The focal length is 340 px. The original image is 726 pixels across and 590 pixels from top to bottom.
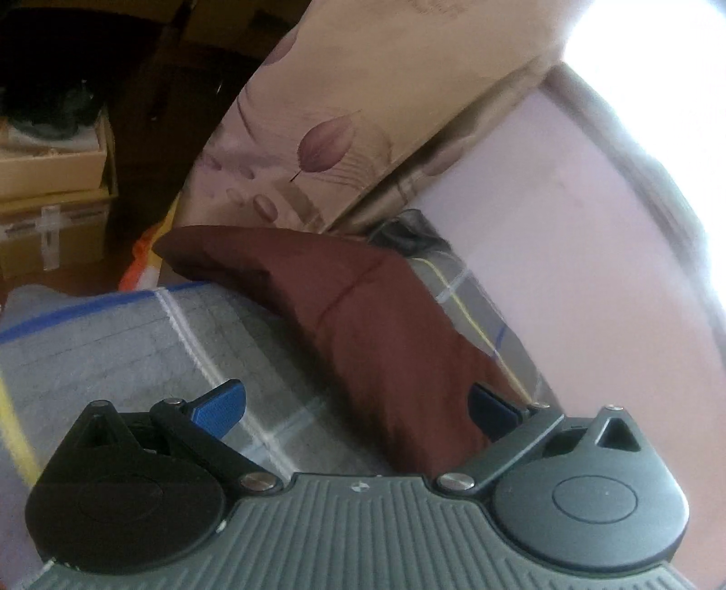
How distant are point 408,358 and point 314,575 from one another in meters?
0.204

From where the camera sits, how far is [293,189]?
0.411m

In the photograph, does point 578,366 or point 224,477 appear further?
point 578,366

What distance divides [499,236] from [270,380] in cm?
44.6

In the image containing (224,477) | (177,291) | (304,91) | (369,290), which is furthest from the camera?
(304,91)

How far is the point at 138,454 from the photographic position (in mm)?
60

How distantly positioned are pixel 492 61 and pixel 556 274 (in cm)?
32.9

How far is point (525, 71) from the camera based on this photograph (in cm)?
34.0

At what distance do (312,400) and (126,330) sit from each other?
11.6 centimetres

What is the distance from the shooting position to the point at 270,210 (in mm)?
428

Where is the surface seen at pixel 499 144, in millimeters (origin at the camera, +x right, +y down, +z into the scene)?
(233, -254, 467)

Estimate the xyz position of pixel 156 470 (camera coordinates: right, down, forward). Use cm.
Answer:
(-4.2, 3.6, 5.7)

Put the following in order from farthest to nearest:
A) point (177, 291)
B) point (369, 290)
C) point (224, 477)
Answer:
point (369, 290)
point (177, 291)
point (224, 477)

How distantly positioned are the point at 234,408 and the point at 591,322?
531 mm

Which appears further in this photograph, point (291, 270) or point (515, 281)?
point (515, 281)

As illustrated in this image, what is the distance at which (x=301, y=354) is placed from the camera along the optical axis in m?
0.216

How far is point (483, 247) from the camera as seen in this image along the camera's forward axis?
51.9cm

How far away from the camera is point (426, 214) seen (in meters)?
0.556

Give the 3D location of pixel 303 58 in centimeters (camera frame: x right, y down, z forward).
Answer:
(-6.0, -28.8, 32.2)

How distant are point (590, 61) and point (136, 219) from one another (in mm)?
965

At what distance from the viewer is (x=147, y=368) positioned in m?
0.139

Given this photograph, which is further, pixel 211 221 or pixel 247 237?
pixel 211 221

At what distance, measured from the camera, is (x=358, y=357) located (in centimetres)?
20.8
